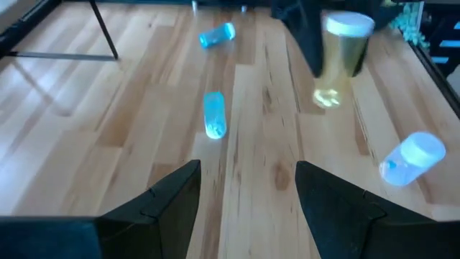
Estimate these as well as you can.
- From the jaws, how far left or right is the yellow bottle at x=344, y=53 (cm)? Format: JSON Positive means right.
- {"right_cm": 7.2}
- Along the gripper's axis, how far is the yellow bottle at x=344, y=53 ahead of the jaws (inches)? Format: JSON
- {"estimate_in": 3.2}
